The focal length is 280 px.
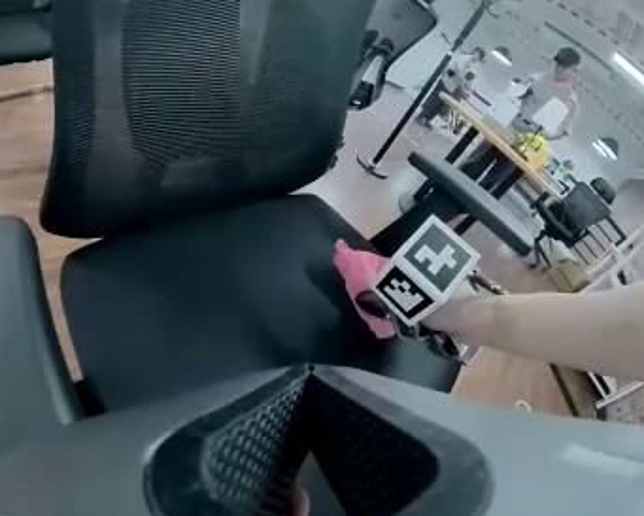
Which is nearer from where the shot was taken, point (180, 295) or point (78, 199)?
point (78, 199)

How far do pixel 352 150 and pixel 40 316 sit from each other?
2.16 m

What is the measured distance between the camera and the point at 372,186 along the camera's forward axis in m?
1.84

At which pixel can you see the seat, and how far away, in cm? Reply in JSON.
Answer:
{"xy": [195, 305], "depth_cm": 31.8}

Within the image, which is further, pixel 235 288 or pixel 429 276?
pixel 235 288

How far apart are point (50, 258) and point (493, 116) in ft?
7.29

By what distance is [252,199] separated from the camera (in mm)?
466

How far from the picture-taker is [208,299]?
0.33 meters

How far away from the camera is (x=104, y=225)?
0.30m

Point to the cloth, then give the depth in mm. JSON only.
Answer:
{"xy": [361, 275], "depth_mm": 414}

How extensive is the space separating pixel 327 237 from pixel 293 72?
0.26 metres

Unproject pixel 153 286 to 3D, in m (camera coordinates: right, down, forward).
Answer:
(-0.198, 0.036, 0.306)

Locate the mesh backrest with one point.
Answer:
[208,2]

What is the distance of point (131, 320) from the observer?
26.9cm

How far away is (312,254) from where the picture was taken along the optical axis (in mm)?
447

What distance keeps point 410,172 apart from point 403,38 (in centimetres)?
117.1

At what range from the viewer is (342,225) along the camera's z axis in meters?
0.52

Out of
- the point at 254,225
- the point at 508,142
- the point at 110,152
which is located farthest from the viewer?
the point at 508,142

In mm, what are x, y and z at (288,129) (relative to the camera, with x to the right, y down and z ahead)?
(-49, -189, 392)

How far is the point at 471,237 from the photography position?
2060 millimetres
